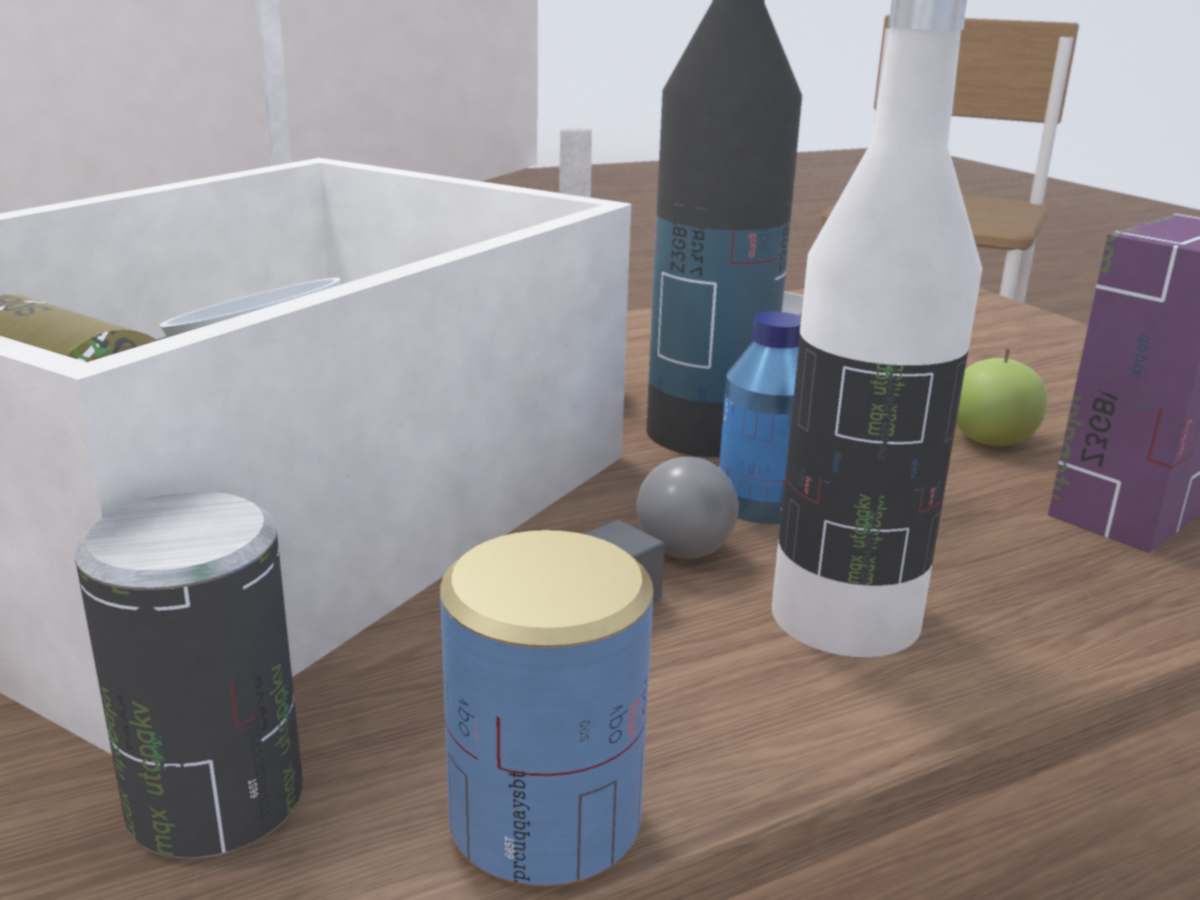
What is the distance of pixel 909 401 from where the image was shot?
48.4 centimetres

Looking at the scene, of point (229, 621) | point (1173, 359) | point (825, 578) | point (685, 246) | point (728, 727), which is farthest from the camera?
point (685, 246)

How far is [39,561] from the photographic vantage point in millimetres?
436

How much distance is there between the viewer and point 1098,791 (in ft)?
4.603

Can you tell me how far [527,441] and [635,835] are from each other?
0.275 metres

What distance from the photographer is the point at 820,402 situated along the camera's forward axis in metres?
0.500

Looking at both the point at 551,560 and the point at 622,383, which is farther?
the point at 622,383

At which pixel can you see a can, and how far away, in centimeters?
[193, 670], 37.1 centimeters

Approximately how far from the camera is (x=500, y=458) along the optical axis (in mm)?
619

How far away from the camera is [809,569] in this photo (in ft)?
1.744

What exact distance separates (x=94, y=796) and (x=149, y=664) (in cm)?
10.6

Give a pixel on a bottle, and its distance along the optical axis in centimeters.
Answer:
(881, 363), 47.8 centimeters

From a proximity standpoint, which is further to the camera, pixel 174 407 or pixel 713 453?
pixel 713 453

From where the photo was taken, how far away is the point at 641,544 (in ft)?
1.852

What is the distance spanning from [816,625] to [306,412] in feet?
0.855

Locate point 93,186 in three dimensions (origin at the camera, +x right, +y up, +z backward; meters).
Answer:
(-1.460, 0.759, -3.190)

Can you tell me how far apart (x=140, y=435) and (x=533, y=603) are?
16.2cm

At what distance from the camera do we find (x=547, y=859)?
389 mm

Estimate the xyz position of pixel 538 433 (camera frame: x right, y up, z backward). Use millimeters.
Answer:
(-36, 10, -647)
